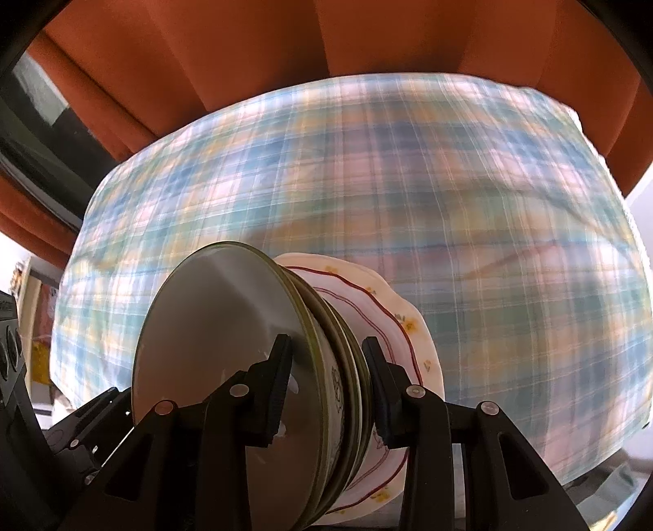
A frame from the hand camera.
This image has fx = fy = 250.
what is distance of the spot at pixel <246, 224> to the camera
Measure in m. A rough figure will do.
0.27
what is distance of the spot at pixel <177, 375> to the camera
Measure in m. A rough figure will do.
0.12
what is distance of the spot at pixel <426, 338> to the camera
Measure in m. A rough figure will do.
0.15
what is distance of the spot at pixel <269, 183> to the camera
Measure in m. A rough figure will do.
0.28
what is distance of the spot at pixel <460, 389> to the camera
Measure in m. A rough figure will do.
0.17
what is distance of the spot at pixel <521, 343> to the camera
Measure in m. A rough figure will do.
0.16
